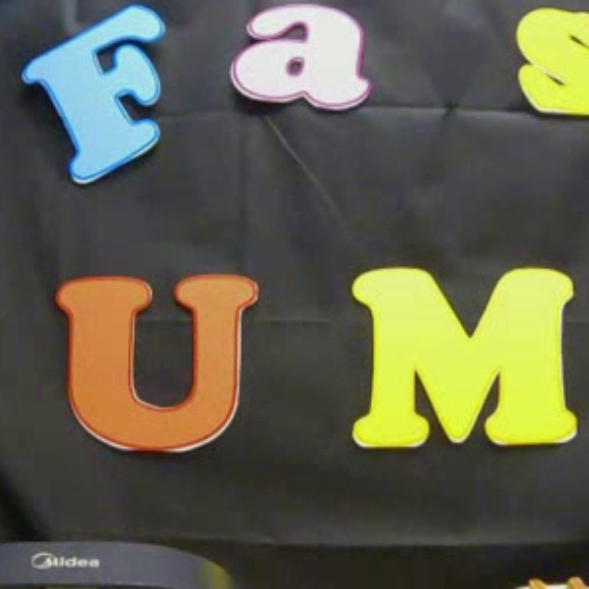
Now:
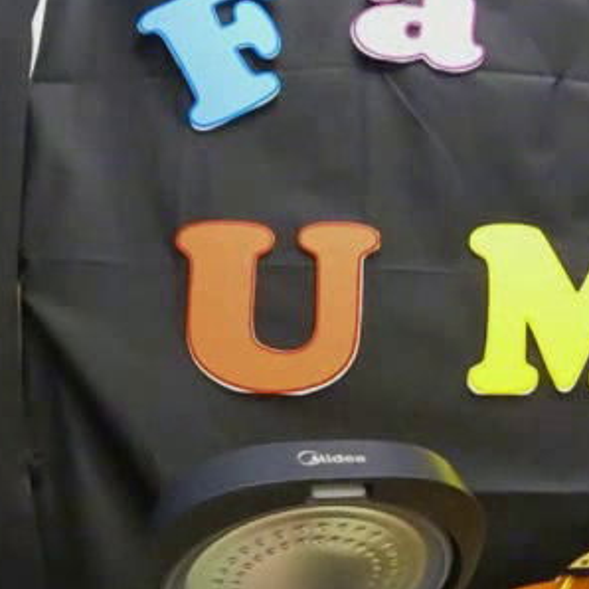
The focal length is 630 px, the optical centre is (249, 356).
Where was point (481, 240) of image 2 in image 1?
[365, 287]
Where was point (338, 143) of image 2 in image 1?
[217, 191]
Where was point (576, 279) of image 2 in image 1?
[468, 323]
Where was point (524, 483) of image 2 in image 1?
[419, 537]
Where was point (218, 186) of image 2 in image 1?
[98, 241]
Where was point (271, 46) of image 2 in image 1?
[151, 92]
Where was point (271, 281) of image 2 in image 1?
[150, 337]
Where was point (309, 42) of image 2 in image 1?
[189, 86]
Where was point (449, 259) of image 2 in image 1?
[333, 308]
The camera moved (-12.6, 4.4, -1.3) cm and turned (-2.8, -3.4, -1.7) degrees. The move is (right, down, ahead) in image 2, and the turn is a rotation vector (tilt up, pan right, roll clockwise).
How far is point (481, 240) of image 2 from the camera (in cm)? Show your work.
Same point in image 1: (365, 287)
Lens distortion: too large to triangulate
Depth: about 88.9 cm
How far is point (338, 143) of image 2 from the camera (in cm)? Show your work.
Same point in image 1: (217, 191)
Lens distortion: too large to triangulate
Depth: about 92.9 cm
